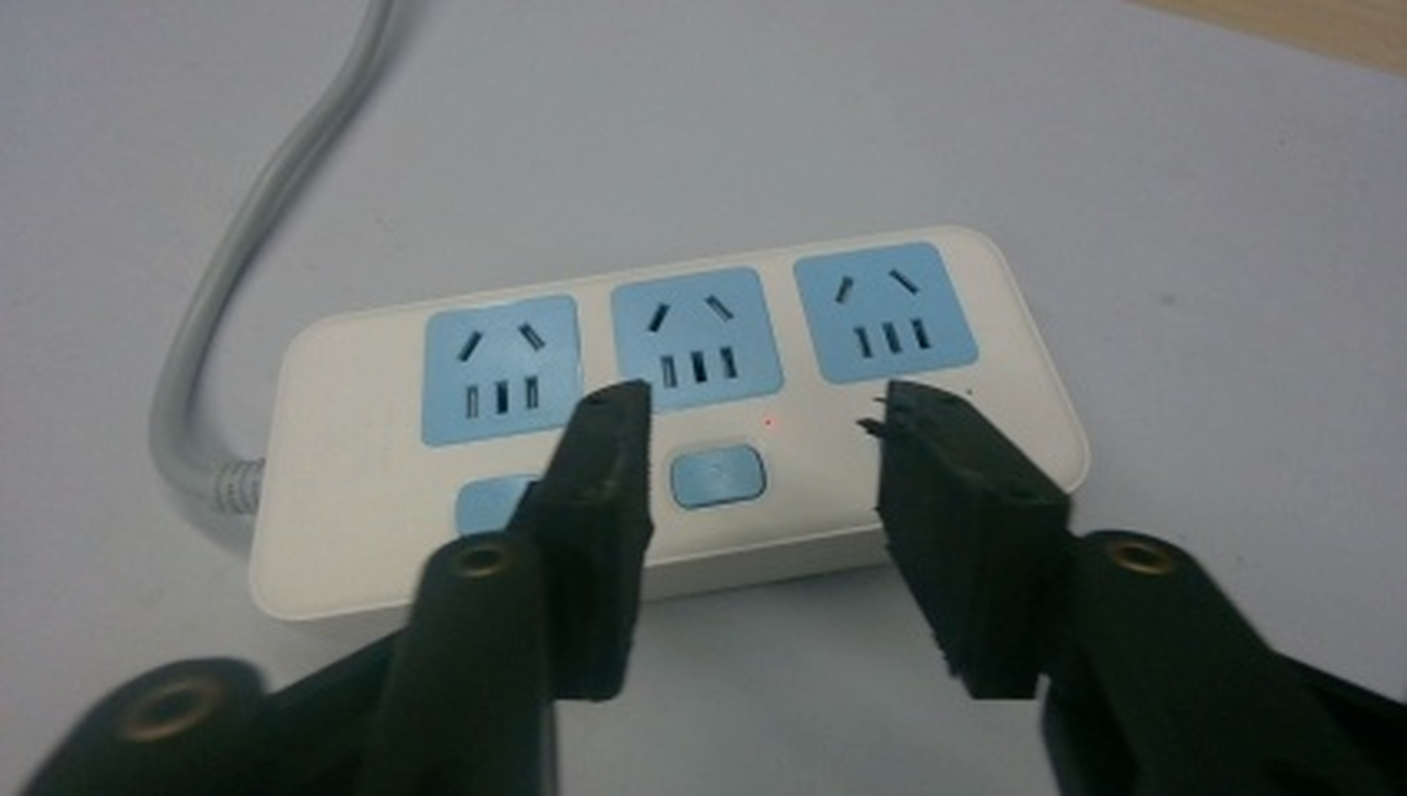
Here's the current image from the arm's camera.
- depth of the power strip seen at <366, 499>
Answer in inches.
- About 5.6 inches from the camera.
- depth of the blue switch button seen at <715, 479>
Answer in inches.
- About 5.5 inches from the camera.
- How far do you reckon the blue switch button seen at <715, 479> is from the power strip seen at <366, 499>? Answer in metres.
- That's roughly 0.069 metres.
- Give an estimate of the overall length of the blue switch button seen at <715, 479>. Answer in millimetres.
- around 18 millimetres
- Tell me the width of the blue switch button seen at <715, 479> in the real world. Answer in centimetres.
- I'd estimate 1.1 centimetres.
